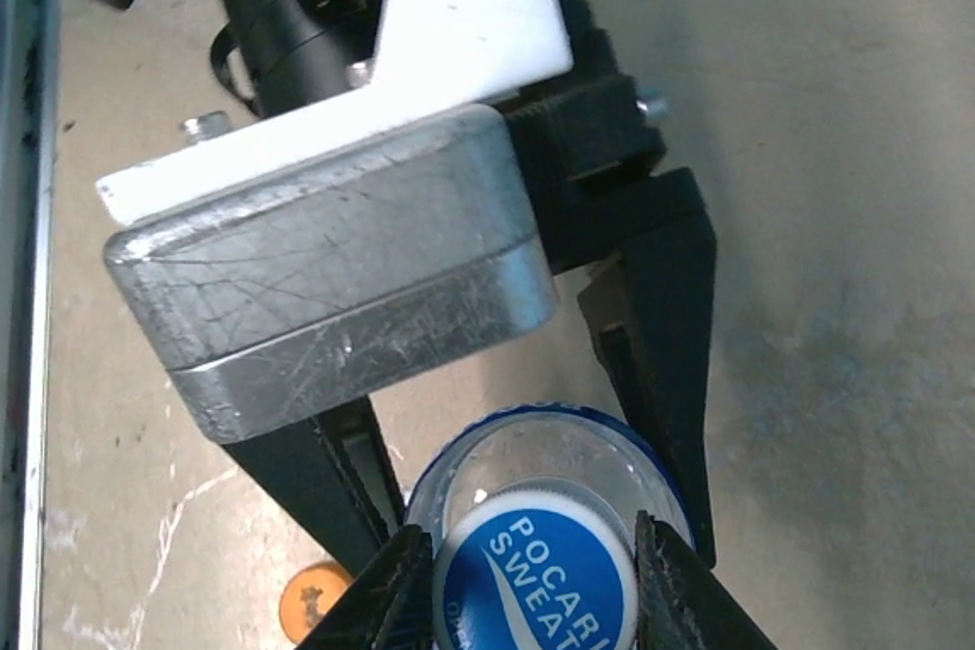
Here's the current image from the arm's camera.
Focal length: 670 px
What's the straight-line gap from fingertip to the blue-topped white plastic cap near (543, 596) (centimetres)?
0.6 cm
